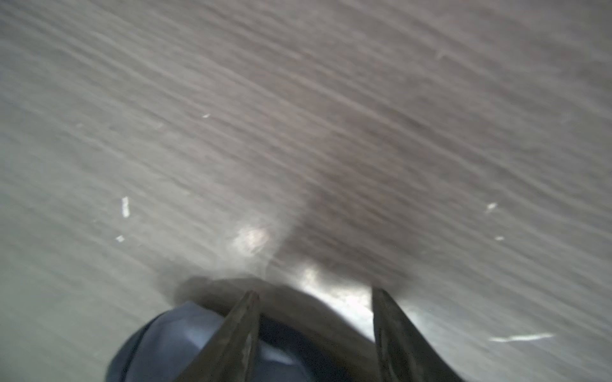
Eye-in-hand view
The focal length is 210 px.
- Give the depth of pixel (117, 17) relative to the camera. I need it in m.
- about 0.084 m
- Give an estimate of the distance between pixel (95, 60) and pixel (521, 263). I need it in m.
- about 0.187 m
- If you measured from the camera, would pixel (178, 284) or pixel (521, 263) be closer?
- pixel (521, 263)
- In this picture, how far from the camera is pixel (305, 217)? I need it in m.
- about 0.090 m
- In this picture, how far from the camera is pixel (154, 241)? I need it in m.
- about 0.104 m
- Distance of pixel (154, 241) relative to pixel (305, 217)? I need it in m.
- about 0.076 m
